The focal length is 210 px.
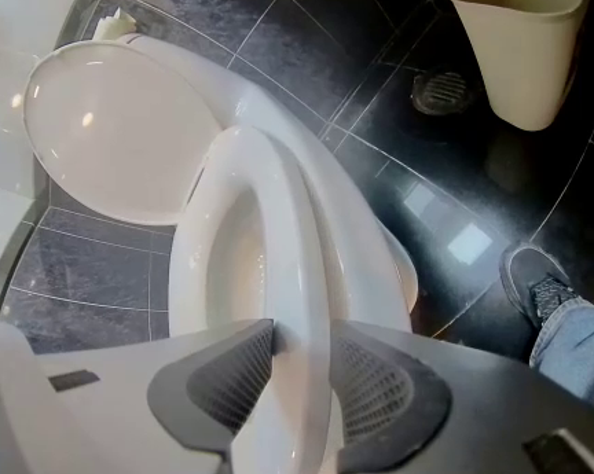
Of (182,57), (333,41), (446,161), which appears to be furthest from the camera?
(333,41)

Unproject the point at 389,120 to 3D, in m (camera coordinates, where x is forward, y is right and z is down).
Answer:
(0.534, 0.282, -0.349)

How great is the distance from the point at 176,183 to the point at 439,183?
0.588m

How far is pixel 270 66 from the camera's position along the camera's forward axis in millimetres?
494

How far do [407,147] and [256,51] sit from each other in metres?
0.509

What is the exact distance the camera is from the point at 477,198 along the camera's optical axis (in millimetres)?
354

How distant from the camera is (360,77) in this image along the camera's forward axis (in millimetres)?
613

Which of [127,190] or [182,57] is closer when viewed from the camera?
[182,57]

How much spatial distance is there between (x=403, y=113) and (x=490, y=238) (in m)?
0.416

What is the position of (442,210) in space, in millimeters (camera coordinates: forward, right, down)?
(411, 330, -53)

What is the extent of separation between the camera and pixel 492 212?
329 mm

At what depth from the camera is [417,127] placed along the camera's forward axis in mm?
469

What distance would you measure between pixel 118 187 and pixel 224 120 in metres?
0.273

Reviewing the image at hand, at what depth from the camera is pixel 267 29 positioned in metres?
0.410

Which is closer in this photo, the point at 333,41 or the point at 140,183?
the point at 140,183

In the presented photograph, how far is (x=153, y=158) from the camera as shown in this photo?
1.127ft

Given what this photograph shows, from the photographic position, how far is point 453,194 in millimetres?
395

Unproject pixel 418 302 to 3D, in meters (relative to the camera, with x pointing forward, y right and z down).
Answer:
(0.422, 0.271, 0.154)

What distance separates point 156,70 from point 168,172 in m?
0.193

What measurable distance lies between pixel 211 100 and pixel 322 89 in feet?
1.522

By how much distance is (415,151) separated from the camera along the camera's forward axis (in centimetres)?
47.0

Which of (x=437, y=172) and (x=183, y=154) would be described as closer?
(x=183, y=154)

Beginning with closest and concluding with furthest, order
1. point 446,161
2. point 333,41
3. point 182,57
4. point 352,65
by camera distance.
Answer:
point 182,57
point 446,161
point 333,41
point 352,65
